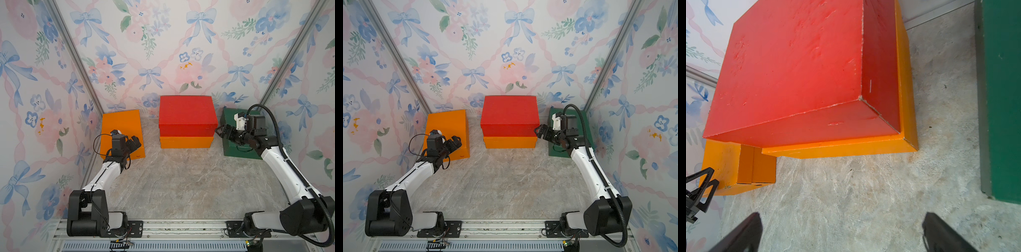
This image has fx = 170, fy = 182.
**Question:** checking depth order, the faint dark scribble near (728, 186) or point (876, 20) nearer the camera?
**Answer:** point (876, 20)

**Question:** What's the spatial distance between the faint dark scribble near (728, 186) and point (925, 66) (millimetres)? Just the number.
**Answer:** 566

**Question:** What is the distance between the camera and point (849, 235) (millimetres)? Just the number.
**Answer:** 354

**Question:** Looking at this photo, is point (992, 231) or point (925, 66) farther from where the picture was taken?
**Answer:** point (925, 66)

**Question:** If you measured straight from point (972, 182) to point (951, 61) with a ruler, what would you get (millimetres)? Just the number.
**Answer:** 213

